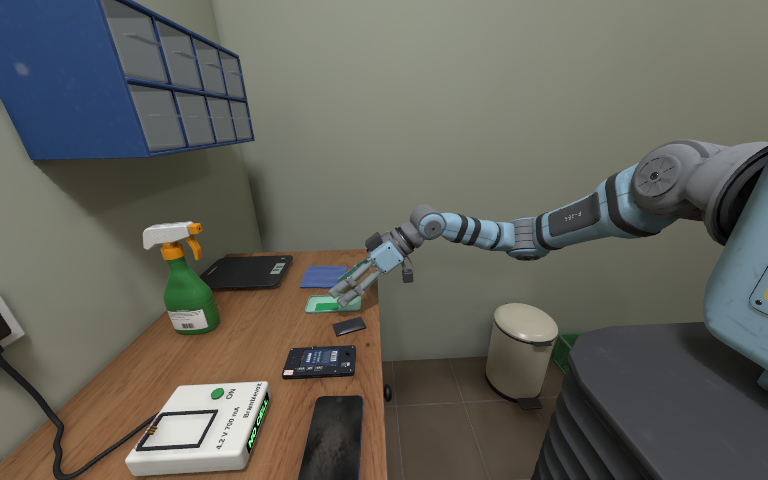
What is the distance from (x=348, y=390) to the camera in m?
0.43

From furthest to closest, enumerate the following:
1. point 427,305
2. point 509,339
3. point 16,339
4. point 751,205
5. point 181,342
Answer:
point 427,305
point 509,339
point 181,342
point 16,339
point 751,205

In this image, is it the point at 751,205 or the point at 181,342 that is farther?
the point at 181,342

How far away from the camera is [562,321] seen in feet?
4.66

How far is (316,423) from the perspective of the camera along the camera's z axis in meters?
0.38

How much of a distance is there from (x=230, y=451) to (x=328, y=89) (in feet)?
3.30

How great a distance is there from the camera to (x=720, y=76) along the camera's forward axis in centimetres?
101.2

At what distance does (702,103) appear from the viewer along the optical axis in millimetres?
1045

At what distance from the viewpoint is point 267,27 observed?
89.4 cm

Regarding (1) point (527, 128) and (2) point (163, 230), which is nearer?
(2) point (163, 230)

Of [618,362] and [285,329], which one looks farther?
[285,329]

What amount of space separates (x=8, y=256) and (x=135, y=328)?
242 millimetres

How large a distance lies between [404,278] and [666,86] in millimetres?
1249

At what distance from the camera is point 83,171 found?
0.46m

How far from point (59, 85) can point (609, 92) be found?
1443 millimetres

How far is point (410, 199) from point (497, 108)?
1.495ft

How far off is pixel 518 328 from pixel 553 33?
1075mm

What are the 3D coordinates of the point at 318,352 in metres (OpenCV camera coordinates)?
(-0.116, 0.199, 0.492)

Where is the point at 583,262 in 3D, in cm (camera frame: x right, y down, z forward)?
(92.5, 10.4, 129.1)

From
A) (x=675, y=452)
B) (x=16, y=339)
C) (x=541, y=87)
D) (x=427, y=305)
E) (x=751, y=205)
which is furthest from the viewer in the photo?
(x=427, y=305)

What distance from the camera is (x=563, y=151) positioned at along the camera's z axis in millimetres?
1090

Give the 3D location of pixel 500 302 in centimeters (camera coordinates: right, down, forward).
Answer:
(56.7, 30.4, 135.7)

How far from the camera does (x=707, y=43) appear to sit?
97.0 centimetres
